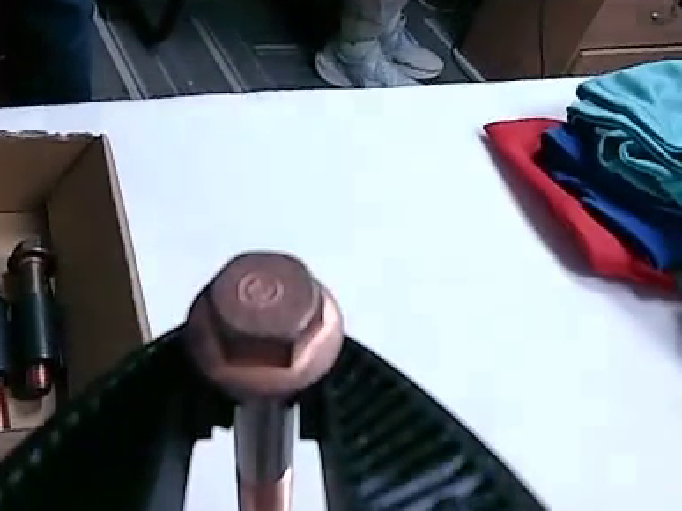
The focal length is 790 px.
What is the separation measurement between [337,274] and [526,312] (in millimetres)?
109

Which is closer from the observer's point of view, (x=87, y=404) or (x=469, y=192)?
(x=87, y=404)

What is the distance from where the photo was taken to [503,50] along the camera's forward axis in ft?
6.691

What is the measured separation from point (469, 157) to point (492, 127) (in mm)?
38

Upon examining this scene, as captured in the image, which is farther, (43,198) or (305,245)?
(305,245)

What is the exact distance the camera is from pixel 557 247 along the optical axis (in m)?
0.497

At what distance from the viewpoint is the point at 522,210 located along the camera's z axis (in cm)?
51.4

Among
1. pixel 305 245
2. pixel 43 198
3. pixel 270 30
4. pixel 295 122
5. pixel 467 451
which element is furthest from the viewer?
pixel 270 30

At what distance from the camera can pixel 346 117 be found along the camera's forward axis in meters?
0.522

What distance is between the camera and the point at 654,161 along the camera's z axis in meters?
0.500

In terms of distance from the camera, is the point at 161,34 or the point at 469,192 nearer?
the point at 469,192

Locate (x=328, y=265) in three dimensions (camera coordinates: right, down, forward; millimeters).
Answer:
(-7, 5, 429)

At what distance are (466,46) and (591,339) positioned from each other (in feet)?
5.921

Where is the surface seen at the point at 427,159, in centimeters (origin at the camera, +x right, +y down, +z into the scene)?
(5.6, -6.3, 52.0)

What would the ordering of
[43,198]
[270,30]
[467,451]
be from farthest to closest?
[270,30], [43,198], [467,451]

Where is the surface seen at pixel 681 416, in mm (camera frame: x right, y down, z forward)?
(176, 83, 432)

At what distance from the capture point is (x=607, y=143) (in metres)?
0.518

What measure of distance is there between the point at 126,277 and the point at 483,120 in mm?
337

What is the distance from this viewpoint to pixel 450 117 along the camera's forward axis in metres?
0.564

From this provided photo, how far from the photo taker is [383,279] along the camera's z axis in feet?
1.426

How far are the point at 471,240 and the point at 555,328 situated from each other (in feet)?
0.230

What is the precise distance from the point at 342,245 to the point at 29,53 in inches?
28.12

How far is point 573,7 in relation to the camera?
1.846m
